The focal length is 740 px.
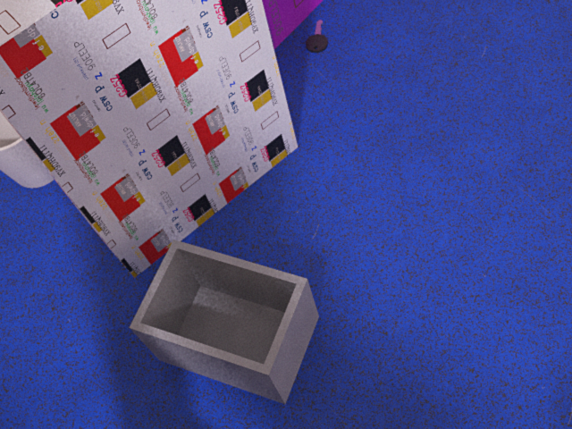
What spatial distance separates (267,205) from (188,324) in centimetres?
13.5

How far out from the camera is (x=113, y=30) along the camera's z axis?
0.486 m

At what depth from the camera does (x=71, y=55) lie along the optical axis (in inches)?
18.77

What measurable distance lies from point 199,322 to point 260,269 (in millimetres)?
102

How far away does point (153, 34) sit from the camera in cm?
51.1

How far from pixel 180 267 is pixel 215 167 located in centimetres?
9.8

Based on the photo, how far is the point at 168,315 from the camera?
0.620 metres

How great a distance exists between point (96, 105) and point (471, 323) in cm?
34.4

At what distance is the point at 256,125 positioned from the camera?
0.659 m

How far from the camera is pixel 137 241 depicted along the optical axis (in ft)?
2.136

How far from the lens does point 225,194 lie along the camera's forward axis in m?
0.696

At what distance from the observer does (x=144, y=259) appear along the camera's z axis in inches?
26.60

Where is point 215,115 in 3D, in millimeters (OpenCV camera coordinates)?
(-58, -81, 612)

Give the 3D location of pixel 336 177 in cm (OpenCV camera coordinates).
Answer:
(4.8, -3.5, 70.5)

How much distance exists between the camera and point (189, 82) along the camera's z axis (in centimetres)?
56.6

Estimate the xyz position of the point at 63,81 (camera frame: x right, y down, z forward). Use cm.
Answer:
(-14.4, -8.6, 48.6)
